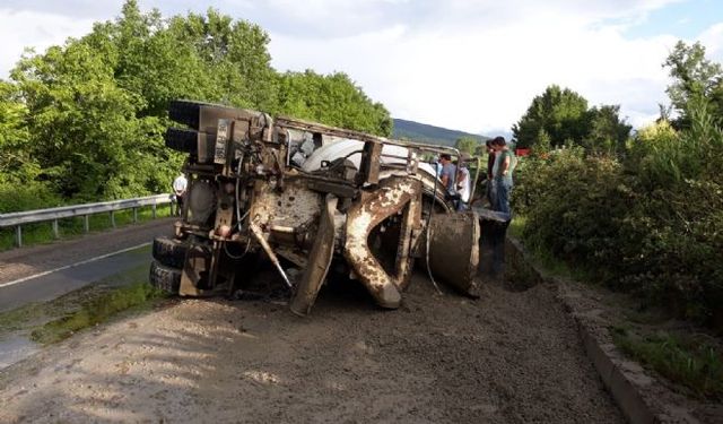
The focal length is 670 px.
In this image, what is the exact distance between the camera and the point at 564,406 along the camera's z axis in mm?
4660

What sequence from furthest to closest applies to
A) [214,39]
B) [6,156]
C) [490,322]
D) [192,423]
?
[214,39], [6,156], [490,322], [192,423]

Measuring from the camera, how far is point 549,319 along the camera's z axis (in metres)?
6.95

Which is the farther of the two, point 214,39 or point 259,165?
point 214,39

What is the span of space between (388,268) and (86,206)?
37.3ft

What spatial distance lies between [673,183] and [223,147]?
16.7 feet

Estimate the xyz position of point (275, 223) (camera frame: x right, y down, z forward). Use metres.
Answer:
(-0.89, 0.12, 6.89)

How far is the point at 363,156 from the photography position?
6.84 metres

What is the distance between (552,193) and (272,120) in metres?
5.54

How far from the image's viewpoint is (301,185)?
694 centimetres

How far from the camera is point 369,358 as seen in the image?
5496 mm

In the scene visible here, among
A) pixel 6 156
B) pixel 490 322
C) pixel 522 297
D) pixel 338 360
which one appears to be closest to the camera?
pixel 338 360

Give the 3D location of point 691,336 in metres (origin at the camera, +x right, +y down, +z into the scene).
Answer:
(2.88, 1.08, 5.82)

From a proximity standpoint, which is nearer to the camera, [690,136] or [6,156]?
[690,136]

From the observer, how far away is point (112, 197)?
20.5m

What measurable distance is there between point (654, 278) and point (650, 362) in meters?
1.77

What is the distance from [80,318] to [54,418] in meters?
3.37

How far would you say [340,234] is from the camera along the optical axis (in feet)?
21.4

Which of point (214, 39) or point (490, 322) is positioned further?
point (214, 39)

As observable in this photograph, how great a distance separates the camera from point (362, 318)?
662cm

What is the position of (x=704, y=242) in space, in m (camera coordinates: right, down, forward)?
(3.21, 0.29, 6.27)

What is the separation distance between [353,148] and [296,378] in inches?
140

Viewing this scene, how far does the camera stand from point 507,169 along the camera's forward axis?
10.2 meters
